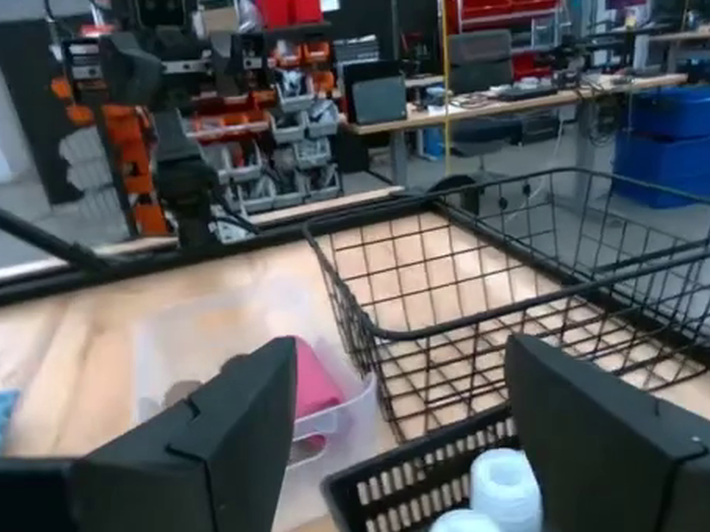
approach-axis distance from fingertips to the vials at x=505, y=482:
4.1 in
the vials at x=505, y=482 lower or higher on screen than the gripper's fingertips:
lower
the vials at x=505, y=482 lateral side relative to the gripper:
right
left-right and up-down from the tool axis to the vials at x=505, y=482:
2.7 in right, 5.3 in down
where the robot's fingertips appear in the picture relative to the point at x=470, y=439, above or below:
above
